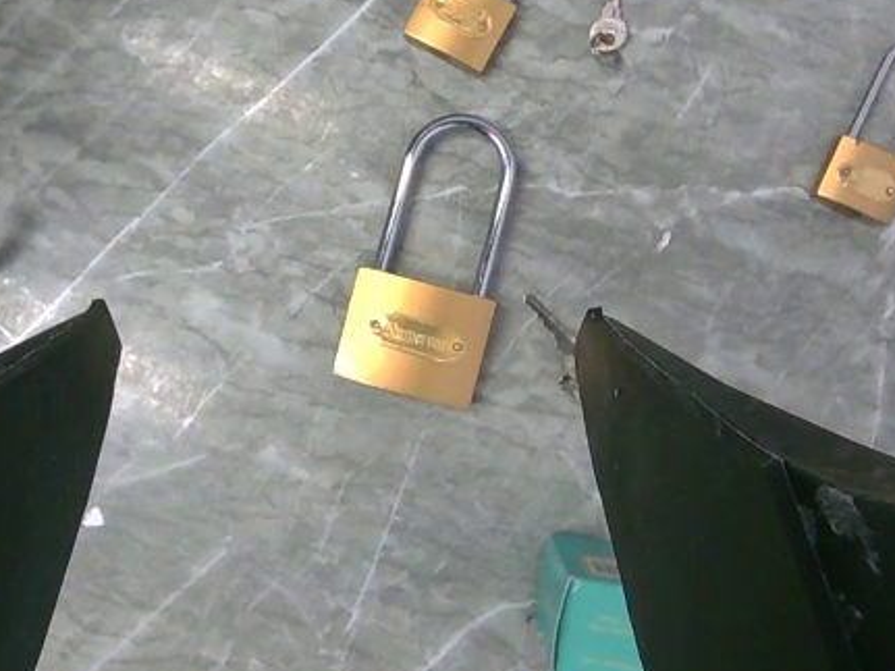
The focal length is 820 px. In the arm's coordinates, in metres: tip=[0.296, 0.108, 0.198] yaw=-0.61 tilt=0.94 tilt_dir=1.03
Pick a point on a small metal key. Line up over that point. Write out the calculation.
Small metal key: at (611, 34)
Going straight down, the gripper lands at: (405, 307)
Offset right in the image ~ 0.083 m
Offset up in the image ~ 0.109 m
Image right, in the arm's axes = (cos(yaw), sin(yaw)) = (cos(-0.61), sin(-0.61)) = (0.820, -0.573)
Image up, in the arm's axes = (-sin(yaw), cos(yaw)) = (0.573, 0.820)
Move = offset right * image right + offset up * image up = 0.083 * (0.820, -0.573) + 0.109 * (0.573, 0.820) = (0.131, 0.042) m
Target = tip + move = (0.296, 0.108) + (0.131, 0.042) = (0.427, 0.150) m
Length of the move = sqrt(0.131**2 + 0.042**2) = 0.138 m
Lined up to begin with (within 0.02 m)? 0.138 >= 0.02, so no
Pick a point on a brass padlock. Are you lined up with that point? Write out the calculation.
Brass padlock: at (412, 335)
Going straight down, the gripper lands at: (405, 307)
Offset right in the image ~ 0.003 m
Offset up in the image ~ -0.011 m
Image right, in the arm's axes = (cos(yaw), sin(yaw)) = (cos(-0.61), sin(-0.61)) = (0.820, -0.573)
Image up, in the arm's axes = (-sin(yaw), cos(yaw)) = (0.573, 0.820)
Move = offset right * image right + offset up * image up = 0.003 * (0.820, -0.573) + (-0.011) * (0.573, 0.820) = (-0.004, -0.011) m
Target = tip + move = (0.296, 0.108) + (-0.004, -0.011) = (0.292, 0.097) m
Length of the move = sqrt((-0.004)**2 + (-0.011)**2) = 0.012 m
Lined up (within 0.02 m)? 0.012 < 0.02, so yes
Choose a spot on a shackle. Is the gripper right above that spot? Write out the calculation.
Shackle: at (459, 121)
Going straight down, the gripper lands at: (405, 307)
Offset right in the image ~ 0.022 m
Offset up in the image ~ 0.074 m
Image right, in the arm's axes = (cos(yaw), sin(yaw)) = (cos(-0.61), sin(-0.61)) = (0.820, -0.573)
Image up, in the arm's axes = (-sin(yaw), cos(yaw)) = (0.573, 0.820)
Move = offset right * image right + offset up * image up = 0.022 * (0.820, -0.573) + 0.074 * (0.573, 0.820) = (0.060, 0.048) m
Target = tip + move = (0.296, 0.108) + (0.060, 0.048) = (0.356, 0.156) m
Length of the move = sqrt(0.060**2 + 0.048**2) = 0.077 m
Lined up (within 0.02 m)? 0.077 >= 0.02, so no
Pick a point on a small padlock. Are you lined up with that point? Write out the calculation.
Small padlock: at (459, 19)
Going straight down, the gripper lands at: (405, 307)
Offset right in the image ~ 0.022 m
Offset up in the image ~ 0.114 m
Image right, in the arm's axes = (cos(yaw), sin(yaw)) = (cos(-0.61), sin(-0.61)) = (0.820, -0.573)
Image up, in the arm's axes = (-sin(yaw), cos(yaw)) = (0.573, 0.820)
Move = offset right * image right + offset up * image up = 0.022 * (0.820, -0.573) + 0.114 * (0.573, 0.820) = (0.083, 0.081) m
Target = tip + move = (0.296, 0.108) + (0.083, 0.081) = (0.379, 0.189) m
Length of the move = sqrt(0.083**2 + 0.081**2) = 0.116 m
Lined up (within 0.02 m)? 0.116 >= 0.02, so no
